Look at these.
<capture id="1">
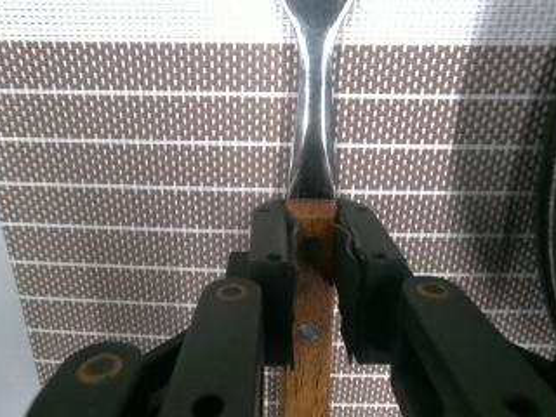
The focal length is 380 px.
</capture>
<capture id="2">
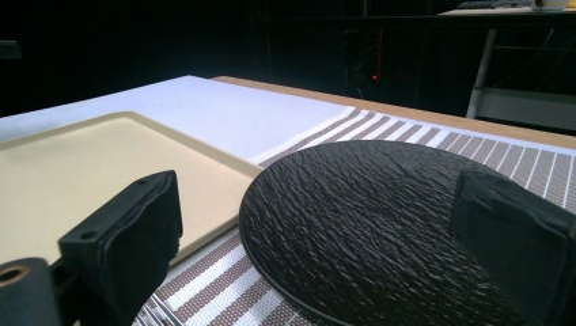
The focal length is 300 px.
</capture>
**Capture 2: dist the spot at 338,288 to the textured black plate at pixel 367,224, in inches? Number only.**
2.6

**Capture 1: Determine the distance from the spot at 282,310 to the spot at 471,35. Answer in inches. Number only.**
3.2

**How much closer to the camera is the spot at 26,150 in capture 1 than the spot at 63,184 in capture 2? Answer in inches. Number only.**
8.0

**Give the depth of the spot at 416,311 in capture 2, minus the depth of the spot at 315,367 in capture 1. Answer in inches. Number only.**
2.0

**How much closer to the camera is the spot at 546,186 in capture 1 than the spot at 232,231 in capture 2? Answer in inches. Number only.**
5.9

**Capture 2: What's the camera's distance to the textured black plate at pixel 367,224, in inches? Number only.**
8.4

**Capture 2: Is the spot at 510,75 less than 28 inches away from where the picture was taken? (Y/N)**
N

